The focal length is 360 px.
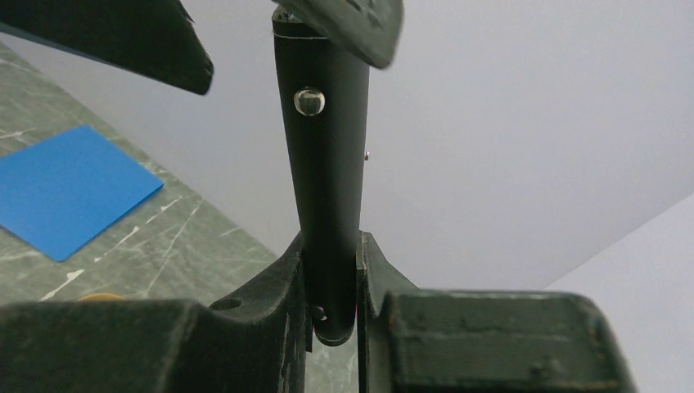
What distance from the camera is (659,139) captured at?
22.88 inches

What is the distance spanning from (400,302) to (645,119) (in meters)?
0.72

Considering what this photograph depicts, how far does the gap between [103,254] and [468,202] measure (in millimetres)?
598

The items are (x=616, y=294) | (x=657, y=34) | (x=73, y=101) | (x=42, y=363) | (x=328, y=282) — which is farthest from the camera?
(x=73, y=101)

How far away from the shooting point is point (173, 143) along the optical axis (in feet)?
2.25

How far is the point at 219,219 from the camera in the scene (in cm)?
71.1

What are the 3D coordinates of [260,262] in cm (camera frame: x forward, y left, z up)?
(70.7, 18.5, -13.4)

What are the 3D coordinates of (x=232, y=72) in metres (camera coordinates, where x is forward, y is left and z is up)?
(0.620, 0.213, 0.215)

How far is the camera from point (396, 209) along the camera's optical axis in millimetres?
689

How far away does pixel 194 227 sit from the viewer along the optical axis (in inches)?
25.55

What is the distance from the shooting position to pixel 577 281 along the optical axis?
26.18 inches

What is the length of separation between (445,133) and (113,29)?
0.57m

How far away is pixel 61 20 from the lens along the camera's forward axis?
0.329 feet

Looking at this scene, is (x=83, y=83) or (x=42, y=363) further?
(x=83, y=83)

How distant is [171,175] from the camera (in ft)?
2.30

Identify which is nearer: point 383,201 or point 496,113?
point 496,113

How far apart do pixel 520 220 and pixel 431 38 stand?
0.37m

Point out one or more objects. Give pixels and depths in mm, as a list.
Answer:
- card holder [326,155]: 88 mm
